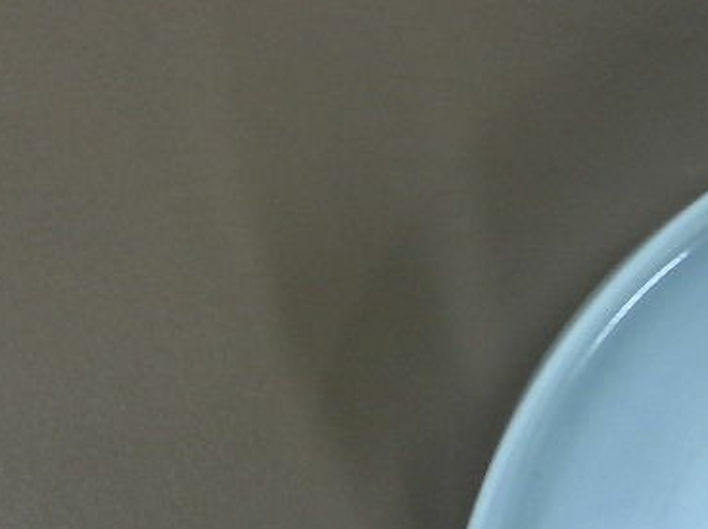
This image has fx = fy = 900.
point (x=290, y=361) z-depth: 0.158 m
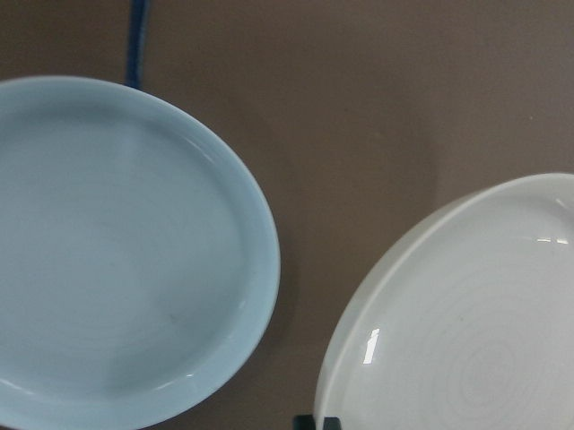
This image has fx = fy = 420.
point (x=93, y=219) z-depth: 0.215 m
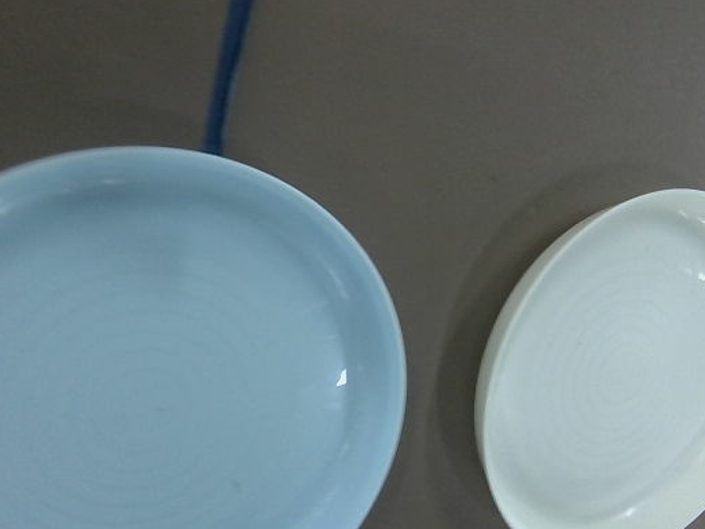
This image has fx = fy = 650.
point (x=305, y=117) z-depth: 0.234 m
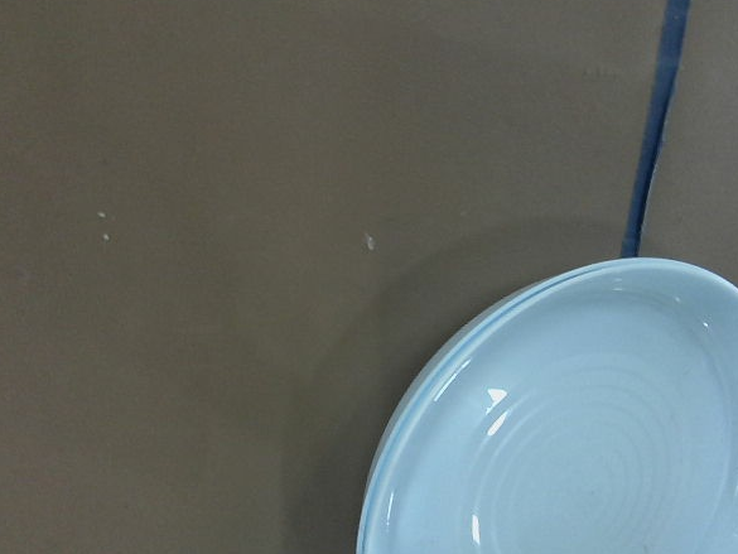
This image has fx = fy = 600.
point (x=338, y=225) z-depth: 0.181 m
